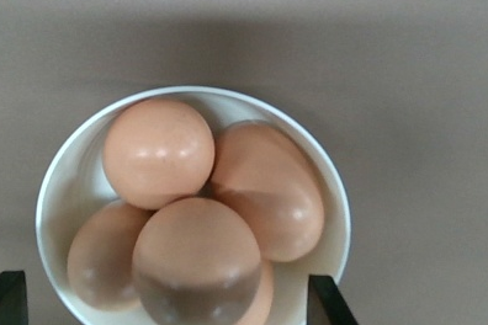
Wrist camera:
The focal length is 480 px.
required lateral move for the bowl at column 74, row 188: left
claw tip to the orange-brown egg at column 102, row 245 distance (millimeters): 42
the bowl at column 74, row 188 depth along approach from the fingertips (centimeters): 5.1
